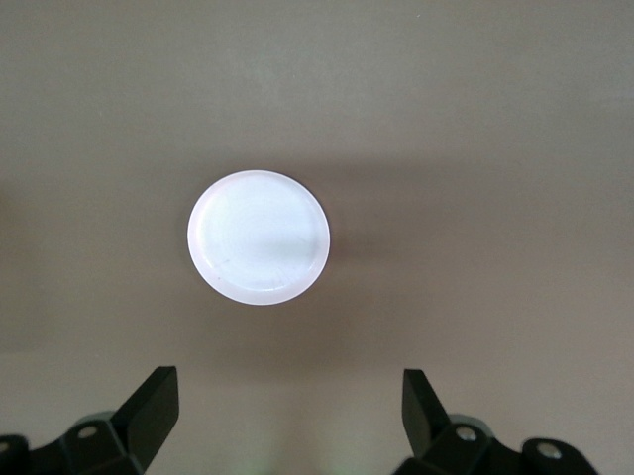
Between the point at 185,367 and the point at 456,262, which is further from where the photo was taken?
the point at 185,367

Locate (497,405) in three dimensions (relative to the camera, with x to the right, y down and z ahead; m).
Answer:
(0.288, 0.269, 0.614)

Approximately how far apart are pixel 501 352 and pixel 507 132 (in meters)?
0.33

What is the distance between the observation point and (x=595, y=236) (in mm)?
534

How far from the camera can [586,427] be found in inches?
24.88

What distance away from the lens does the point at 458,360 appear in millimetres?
588

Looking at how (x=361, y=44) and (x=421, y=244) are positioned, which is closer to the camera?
(x=361, y=44)

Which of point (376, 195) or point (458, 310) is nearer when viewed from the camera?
point (376, 195)

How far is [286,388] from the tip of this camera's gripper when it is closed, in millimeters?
466

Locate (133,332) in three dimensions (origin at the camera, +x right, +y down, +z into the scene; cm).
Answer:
(-27.3, 13.6, 55.8)

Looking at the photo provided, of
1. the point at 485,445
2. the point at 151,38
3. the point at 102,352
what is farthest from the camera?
the point at 102,352

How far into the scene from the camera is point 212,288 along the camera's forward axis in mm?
542

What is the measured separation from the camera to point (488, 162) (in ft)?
1.64

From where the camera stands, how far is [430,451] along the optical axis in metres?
0.10

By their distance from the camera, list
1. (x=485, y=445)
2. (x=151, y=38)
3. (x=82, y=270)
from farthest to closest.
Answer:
(x=82, y=270)
(x=151, y=38)
(x=485, y=445)

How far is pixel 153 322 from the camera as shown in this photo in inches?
21.83

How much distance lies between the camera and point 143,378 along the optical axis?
0.58 meters

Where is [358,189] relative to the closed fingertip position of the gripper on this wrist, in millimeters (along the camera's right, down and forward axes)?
(62, -125, 341)

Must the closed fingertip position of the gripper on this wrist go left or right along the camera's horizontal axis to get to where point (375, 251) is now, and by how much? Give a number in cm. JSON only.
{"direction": "right", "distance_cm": 8.9}

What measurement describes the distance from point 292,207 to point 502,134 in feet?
0.94

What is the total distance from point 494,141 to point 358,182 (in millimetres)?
183

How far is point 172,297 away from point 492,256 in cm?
45.7

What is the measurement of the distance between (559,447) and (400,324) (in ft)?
1.58

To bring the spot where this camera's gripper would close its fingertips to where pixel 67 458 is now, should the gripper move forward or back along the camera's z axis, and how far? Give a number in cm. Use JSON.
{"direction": "back", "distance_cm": 6.7}

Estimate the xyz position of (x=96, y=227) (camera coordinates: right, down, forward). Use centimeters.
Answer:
(-29.8, -1.6, 50.9)

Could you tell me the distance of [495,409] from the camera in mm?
617

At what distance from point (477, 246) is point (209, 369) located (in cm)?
43.4
